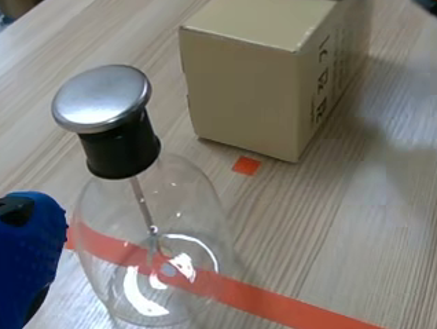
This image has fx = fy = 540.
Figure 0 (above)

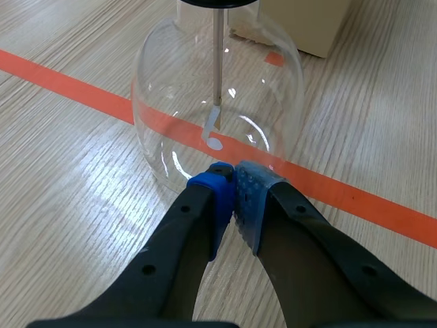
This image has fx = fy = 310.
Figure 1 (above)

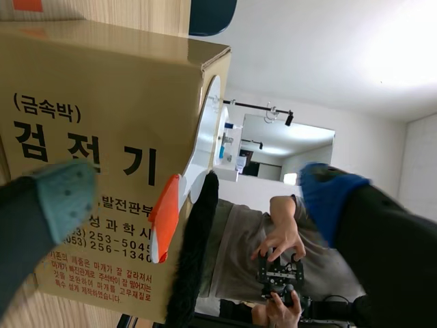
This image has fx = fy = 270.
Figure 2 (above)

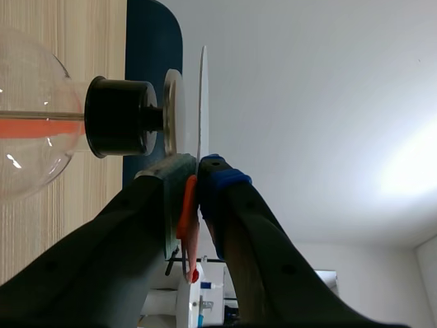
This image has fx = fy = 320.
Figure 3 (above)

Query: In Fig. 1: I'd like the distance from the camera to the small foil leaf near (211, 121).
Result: ~220 millimeters
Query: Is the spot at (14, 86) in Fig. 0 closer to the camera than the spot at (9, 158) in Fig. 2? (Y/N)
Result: N
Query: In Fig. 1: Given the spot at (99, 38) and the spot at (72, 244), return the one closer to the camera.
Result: the spot at (72, 244)
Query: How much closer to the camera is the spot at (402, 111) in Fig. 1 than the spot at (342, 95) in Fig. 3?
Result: 1005 millimeters
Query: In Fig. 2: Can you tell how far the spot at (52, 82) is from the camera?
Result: ~113 millimeters
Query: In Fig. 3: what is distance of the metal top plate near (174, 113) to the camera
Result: ~151 millimeters
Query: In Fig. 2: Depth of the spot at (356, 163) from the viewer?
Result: ~2406 millimeters
